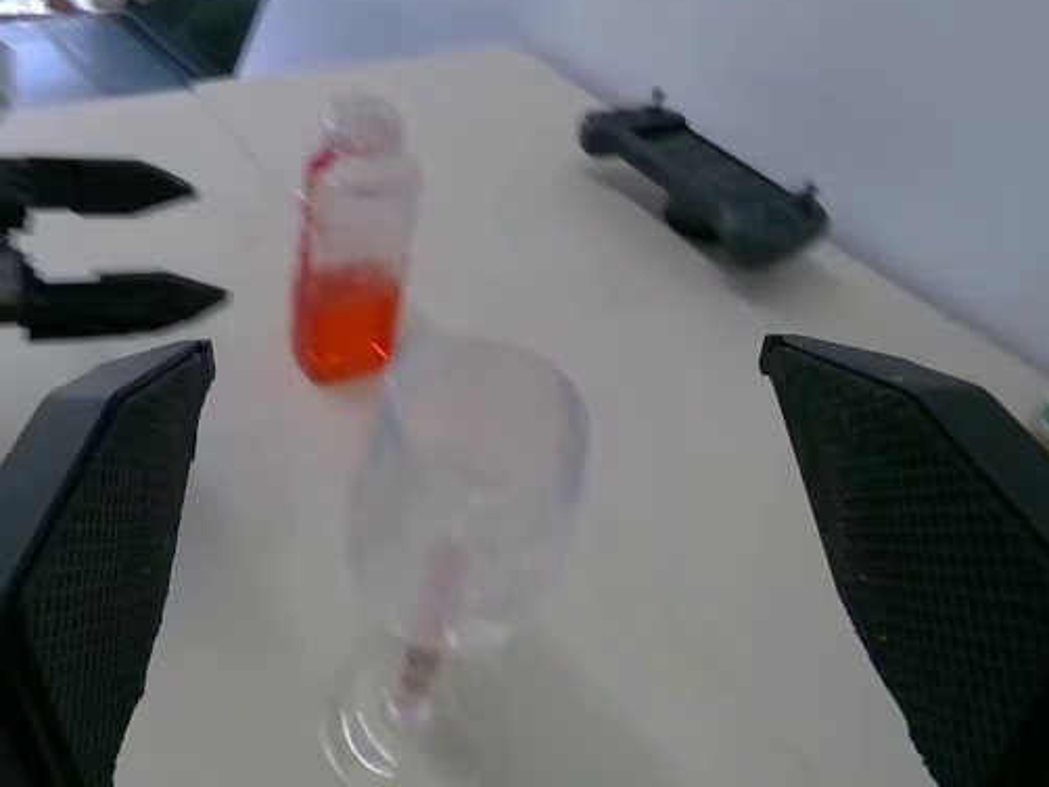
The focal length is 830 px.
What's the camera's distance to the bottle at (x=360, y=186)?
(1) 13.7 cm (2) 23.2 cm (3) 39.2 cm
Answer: (3) 39.2 cm
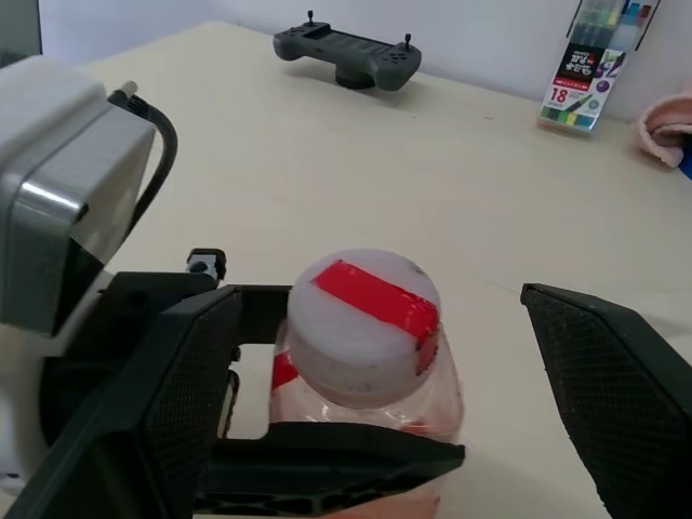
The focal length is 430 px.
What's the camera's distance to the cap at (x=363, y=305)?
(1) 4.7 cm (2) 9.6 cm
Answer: (2) 9.6 cm
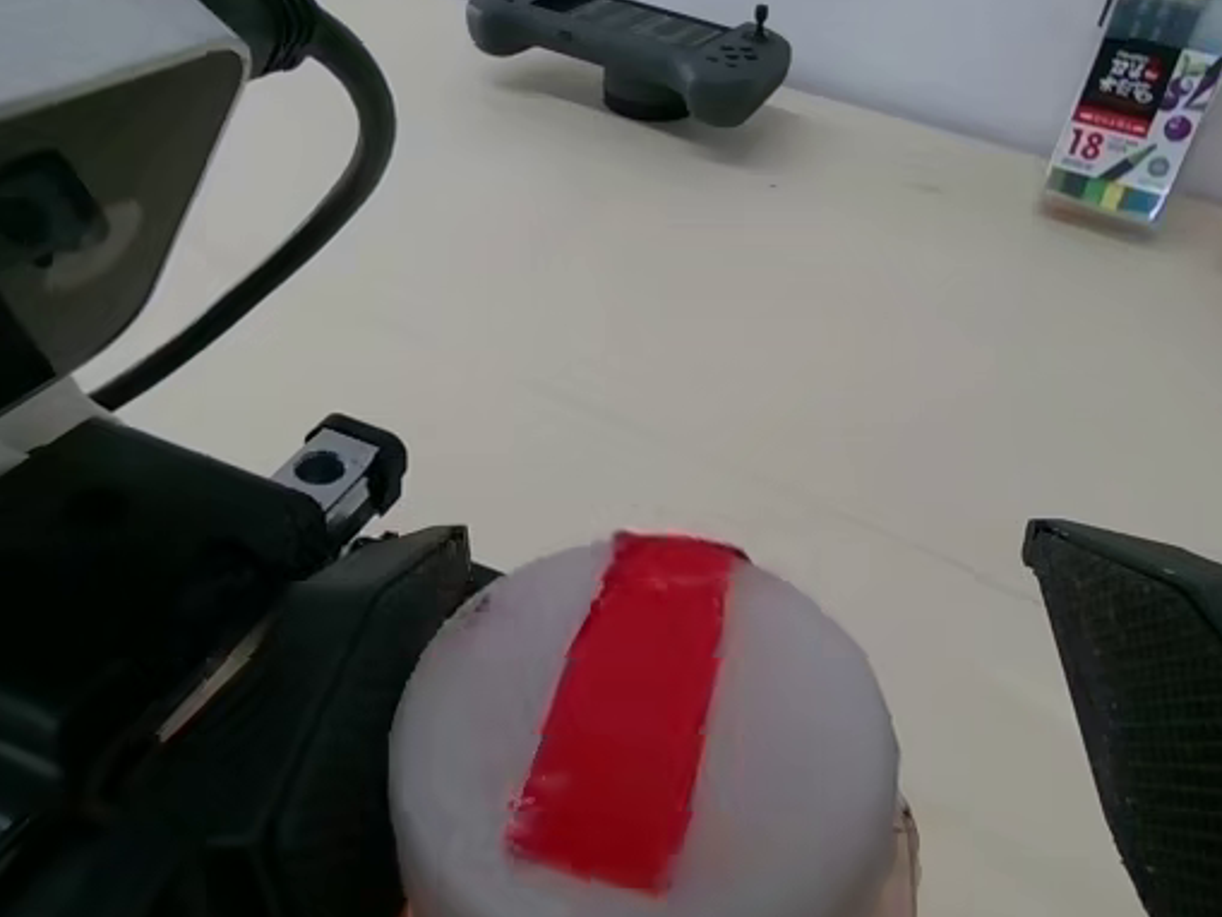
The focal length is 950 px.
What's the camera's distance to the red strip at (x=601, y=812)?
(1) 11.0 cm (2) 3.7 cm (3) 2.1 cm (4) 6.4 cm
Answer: (4) 6.4 cm
